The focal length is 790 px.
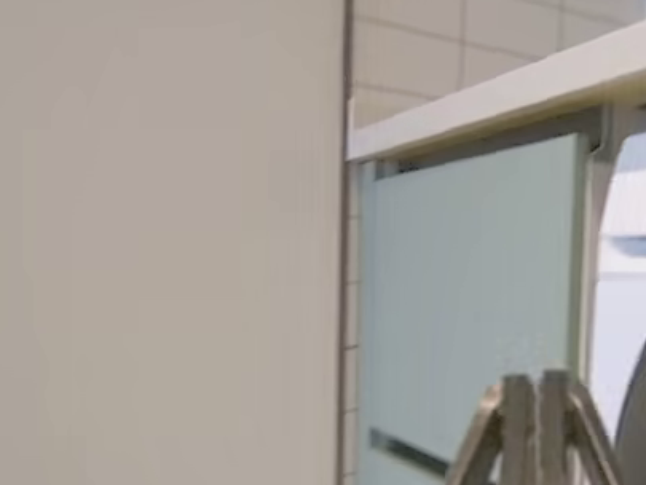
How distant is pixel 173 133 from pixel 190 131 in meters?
0.021

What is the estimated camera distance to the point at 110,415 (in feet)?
3.660

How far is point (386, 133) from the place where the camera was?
1014 millimetres

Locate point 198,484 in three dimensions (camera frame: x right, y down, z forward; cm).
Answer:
(-16.8, 33.7, 114.2)

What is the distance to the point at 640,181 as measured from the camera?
705mm

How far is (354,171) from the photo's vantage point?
1135 millimetres

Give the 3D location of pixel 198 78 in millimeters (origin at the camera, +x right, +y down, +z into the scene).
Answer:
(-153, -209, 1101)

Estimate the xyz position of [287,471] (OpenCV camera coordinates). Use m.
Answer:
(-0.050, 0.333, 1.165)

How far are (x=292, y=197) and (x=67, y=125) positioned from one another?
280mm

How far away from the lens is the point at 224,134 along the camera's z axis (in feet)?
3.623

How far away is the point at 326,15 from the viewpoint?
44.12 inches

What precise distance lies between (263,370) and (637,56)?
67.9 cm

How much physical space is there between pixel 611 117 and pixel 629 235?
12.4 cm

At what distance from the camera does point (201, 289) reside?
1116 millimetres

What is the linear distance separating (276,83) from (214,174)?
0.147 metres

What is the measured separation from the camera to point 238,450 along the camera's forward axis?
1.151m

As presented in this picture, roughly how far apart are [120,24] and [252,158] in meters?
0.222

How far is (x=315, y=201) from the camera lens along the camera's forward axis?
113.7cm
